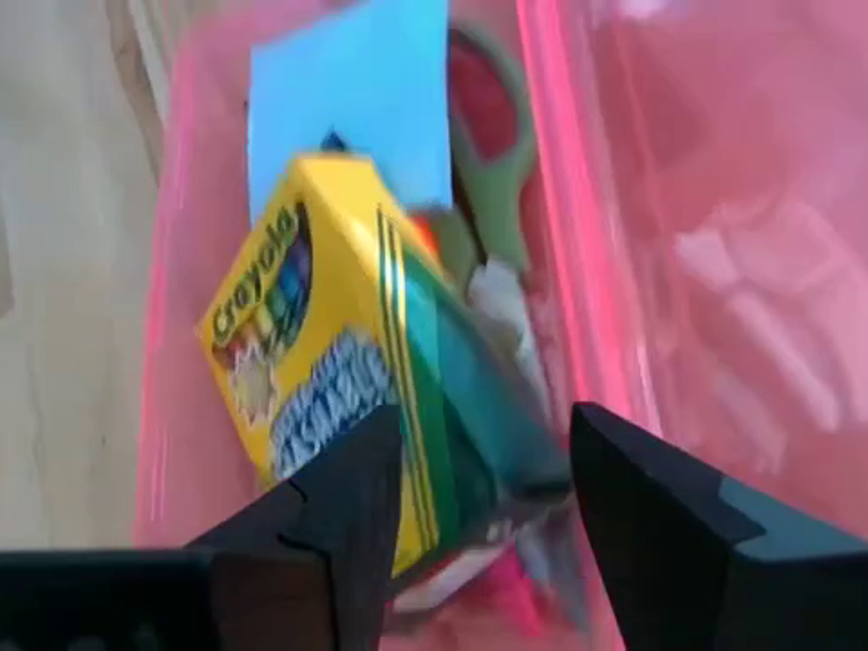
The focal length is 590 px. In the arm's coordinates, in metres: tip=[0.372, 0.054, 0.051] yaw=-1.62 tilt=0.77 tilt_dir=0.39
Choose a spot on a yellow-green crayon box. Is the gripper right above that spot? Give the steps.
Yellow-green crayon box: pixel (331, 344)
Going straight down, the gripper lands at: (510, 434)
Error right in the image ≈ -0.039 m
Error up in the image ≈ 0.022 m
Image right, in the arm's axes = (cos(yaw), sin(yaw)) = (cos(-1.62), sin(-1.62)) = (-0.049, -0.999)
Image up, in the arm's axes = (-sin(yaw), cos(yaw)) = (0.999, -0.049)
Move = error right * image right + error up * image up = -0.039 * (-0.049, -0.999) + 0.022 * (0.999, -0.049) = (0.024, 0.038) m
New position = tip + move = (0.372, 0.054) + (0.024, 0.038) = (0.396, 0.092) m
Length of the move = sqrt(0.024^2 + 0.038^2) = 0.045 m
Lined up (within 0.02 m)? 0.045 >= 0.02, so no
